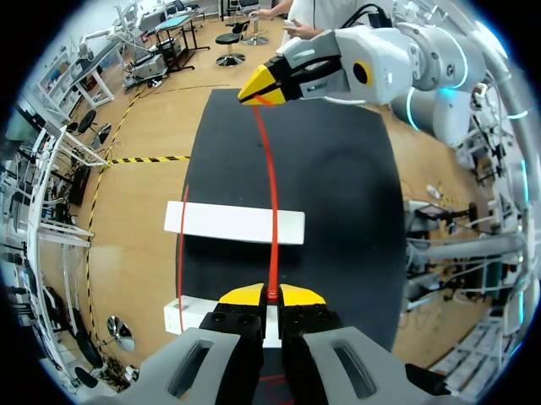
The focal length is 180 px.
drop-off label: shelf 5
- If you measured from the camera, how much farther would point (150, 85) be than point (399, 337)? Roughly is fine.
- 0.34m
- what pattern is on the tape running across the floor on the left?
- yellow and black diagonal stripes
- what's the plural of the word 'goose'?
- the plural of goose is geese.
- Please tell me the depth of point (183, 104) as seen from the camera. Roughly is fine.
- 1.39m
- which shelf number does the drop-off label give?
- the label gives shelf 5.
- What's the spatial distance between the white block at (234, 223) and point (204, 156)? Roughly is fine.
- 0.26m
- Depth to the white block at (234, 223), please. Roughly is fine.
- 0.33m
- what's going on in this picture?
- a fisheye view of a lab shows grippers with yellow tips and a long red strand stretched over a black surface with white pieces on it.
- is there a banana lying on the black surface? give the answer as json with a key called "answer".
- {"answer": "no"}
